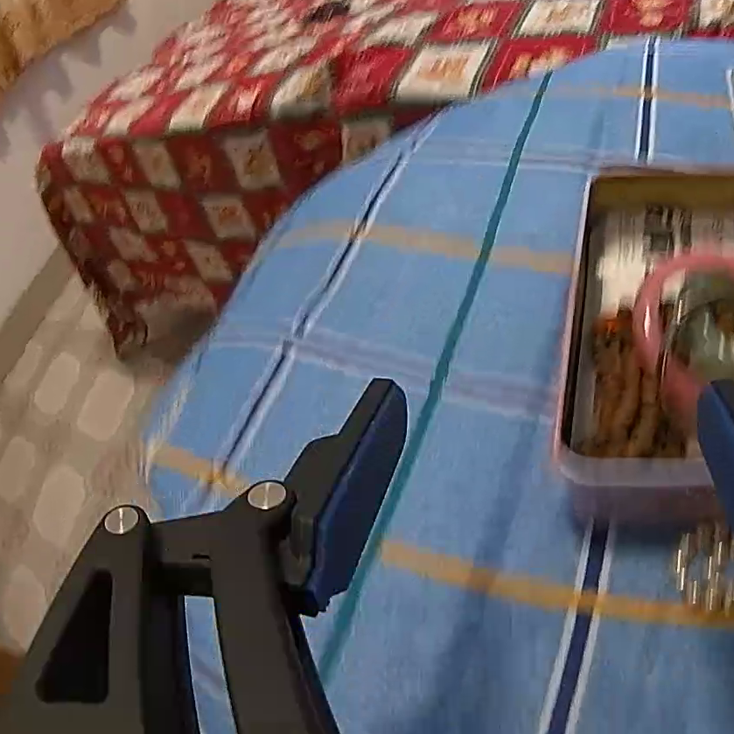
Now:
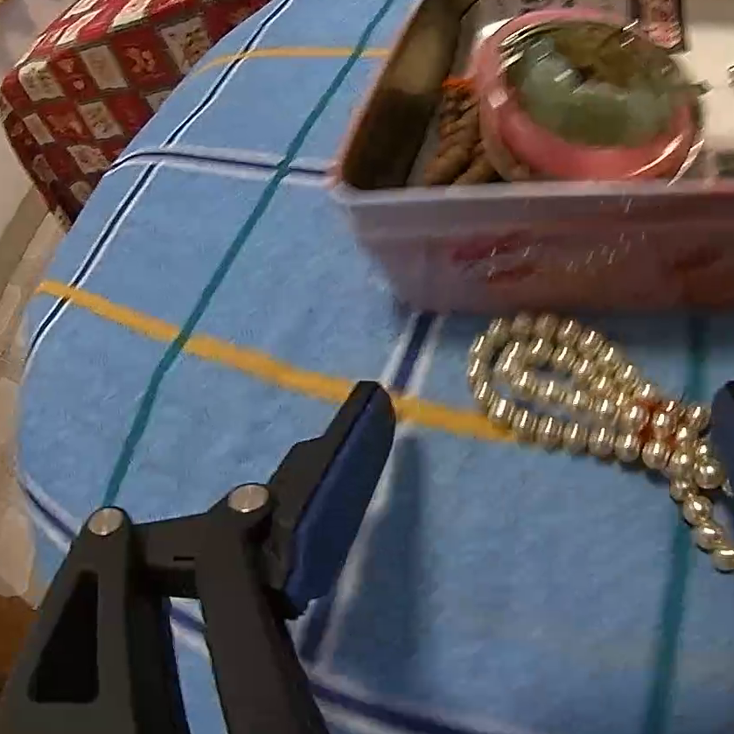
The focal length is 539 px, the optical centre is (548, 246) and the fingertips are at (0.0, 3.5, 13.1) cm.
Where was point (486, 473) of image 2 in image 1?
[661, 648]
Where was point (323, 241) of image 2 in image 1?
[495, 462]
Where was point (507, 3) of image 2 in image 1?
[632, 219]
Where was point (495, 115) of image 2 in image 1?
[664, 374]
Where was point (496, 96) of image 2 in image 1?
[661, 353]
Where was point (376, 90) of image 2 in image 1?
[570, 346]
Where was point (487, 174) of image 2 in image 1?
[657, 425]
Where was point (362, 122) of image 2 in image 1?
[566, 383]
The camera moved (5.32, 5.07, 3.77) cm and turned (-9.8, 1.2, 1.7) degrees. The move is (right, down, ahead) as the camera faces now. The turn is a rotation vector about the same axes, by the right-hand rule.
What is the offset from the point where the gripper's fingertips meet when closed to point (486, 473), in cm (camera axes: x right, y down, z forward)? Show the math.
Match in image 1: (661, 648)
Lens distortion: too large to triangulate
Depth by eye ≈ 12.2 cm
Right of the camera ≈ -1.5 cm
Down from the camera ≈ 5.5 cm
Offset = (right, down, depth) - fingertips = (-1.5, 5.5, 12.2) - (0.0, 3.5, 13.1) = (-1.5, 2.0, -0.9) cm
Between the fingers? maybe
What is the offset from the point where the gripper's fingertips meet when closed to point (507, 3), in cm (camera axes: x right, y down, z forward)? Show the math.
Match in image 1: (632, 219)
Lens distortion: too large to triangulate
Depth by eye ≈ 22.7 cm
Right of the camera ≈ -1.8 cm
Down from the camera ≈ -11.1 cm
Offset = (right, down, depth) - fingertips = (-1.8, -11.1, 22.7) - (0.0, 3.5, 13.1) = (-1.8, -14.6, 9.6) cm
Between the fingers? no
